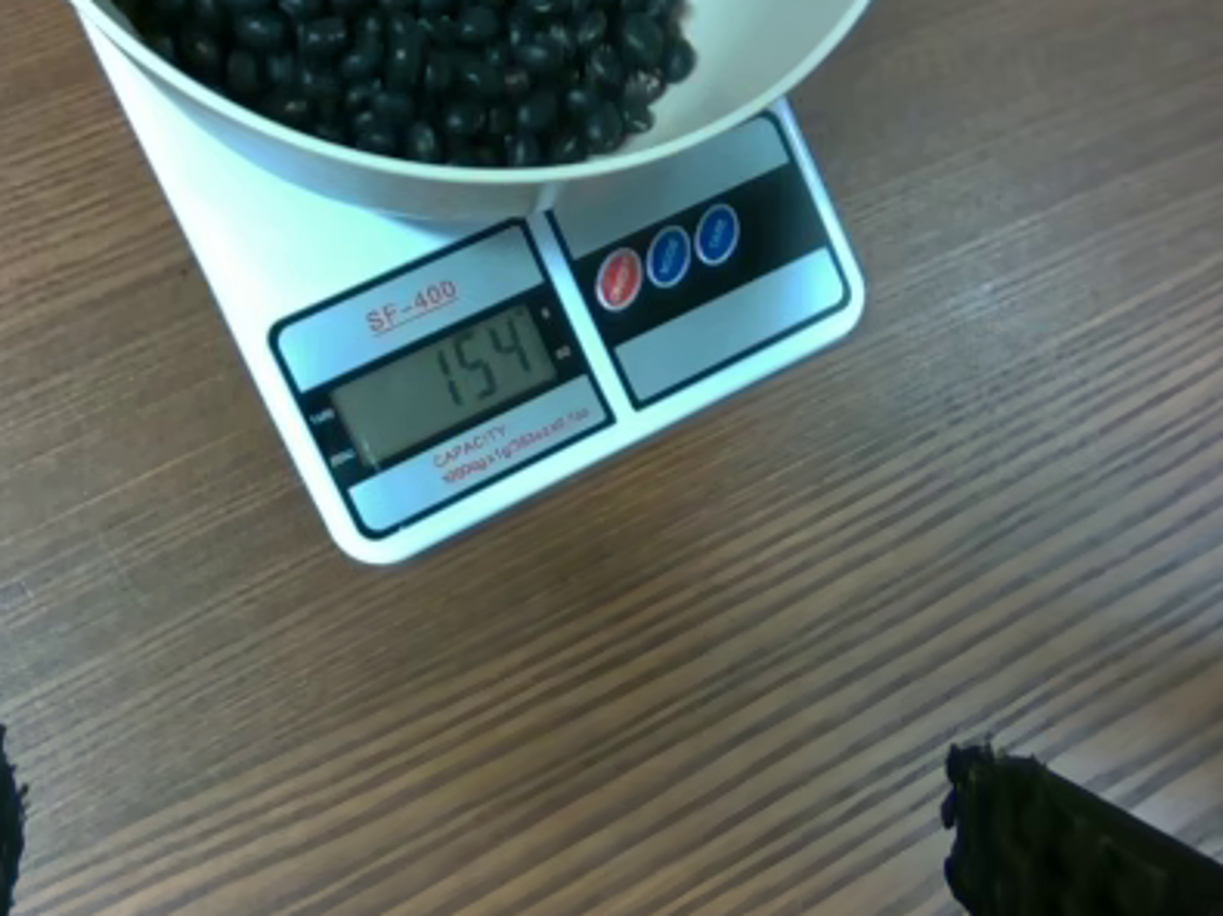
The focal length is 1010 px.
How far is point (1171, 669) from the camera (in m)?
0.286
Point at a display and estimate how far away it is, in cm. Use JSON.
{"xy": [481, 366], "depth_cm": 24.2}
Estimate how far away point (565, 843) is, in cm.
25.1
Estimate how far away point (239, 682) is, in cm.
24.2
